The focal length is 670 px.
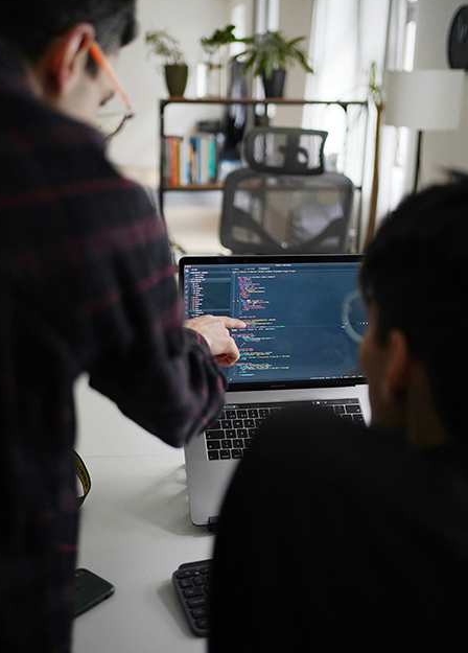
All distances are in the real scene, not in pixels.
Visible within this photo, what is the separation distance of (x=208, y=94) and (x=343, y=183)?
712 cm

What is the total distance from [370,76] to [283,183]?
154cm

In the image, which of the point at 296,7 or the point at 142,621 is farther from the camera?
the point at 296,7

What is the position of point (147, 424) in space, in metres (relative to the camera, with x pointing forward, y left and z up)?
(0.71, 0.09, -0.10)

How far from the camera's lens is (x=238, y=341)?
1.20 meters

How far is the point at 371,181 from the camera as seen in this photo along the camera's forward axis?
434 centimetres

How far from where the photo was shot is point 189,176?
15.9 ft

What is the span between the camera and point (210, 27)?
388 inches

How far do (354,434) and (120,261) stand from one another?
239 mm

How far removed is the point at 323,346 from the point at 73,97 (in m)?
0.73

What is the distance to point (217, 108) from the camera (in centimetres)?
993

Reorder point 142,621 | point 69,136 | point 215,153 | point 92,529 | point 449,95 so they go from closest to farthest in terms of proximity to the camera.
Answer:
1. point 69,136
2. point 142,621
3. point 92,529
4. point 449,95
5. point 215,153

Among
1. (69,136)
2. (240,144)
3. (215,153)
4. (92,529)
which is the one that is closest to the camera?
(69,136)

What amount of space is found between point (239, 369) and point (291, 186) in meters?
2.03

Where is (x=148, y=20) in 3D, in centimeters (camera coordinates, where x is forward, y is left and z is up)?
(971, 124, 445)

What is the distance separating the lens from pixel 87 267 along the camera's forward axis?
54 centimetres

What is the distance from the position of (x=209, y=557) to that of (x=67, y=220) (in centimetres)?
61

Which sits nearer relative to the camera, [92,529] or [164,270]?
[164,270]

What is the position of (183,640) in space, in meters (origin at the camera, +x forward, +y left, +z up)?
(0.82, 0.06, -0.38)

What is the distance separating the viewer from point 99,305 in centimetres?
55

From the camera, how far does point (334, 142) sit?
533cm

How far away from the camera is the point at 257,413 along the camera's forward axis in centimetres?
119
